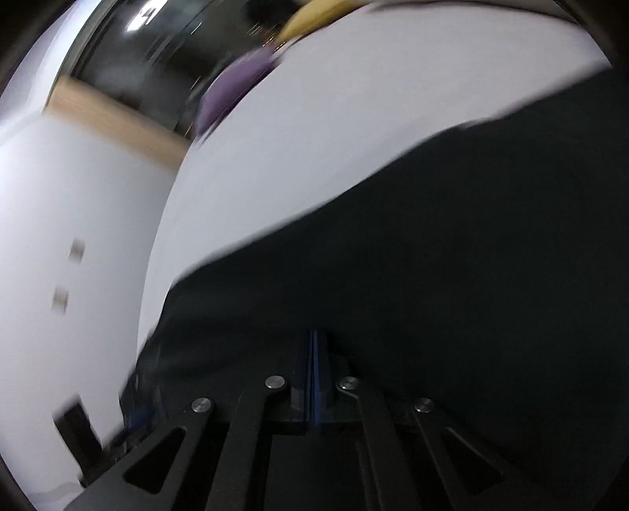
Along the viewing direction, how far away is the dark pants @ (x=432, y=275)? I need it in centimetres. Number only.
9.8
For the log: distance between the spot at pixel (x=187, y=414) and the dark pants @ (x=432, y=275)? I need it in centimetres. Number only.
11.1
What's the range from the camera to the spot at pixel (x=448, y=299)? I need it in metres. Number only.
0.091
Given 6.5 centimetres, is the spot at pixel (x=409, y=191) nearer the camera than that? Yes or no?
No
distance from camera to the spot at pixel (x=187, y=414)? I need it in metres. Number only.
0.062
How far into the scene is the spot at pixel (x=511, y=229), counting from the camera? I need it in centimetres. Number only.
7.7
